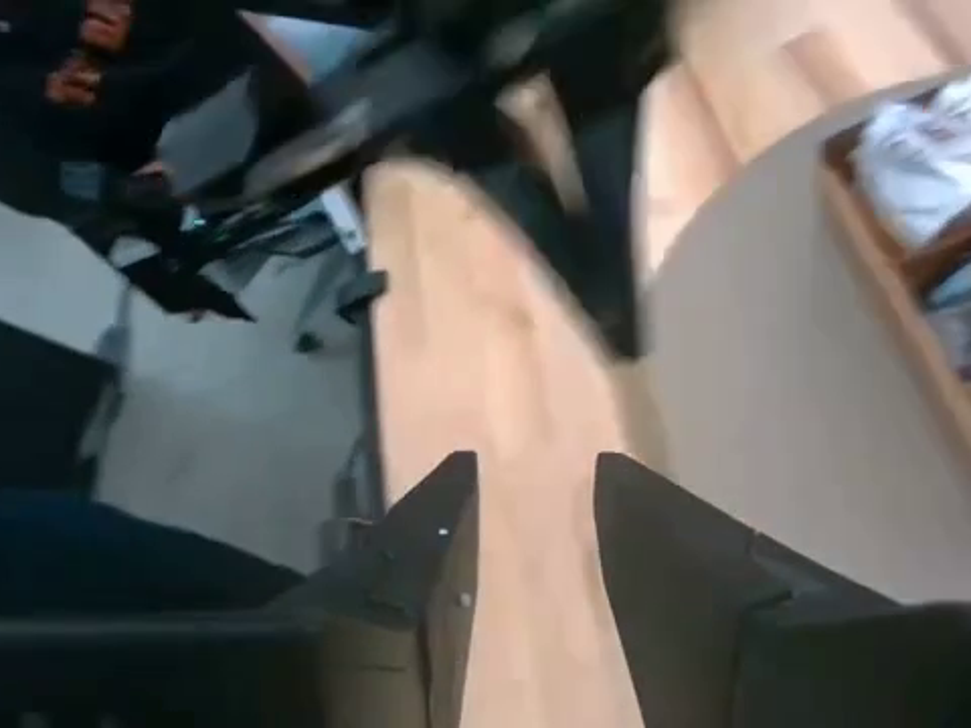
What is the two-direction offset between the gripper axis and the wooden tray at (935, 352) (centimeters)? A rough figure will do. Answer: Right by 21 cm; down by 5 cm.
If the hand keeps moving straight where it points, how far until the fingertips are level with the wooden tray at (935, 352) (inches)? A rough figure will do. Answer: 8 in.
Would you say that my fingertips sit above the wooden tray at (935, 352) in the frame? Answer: No.
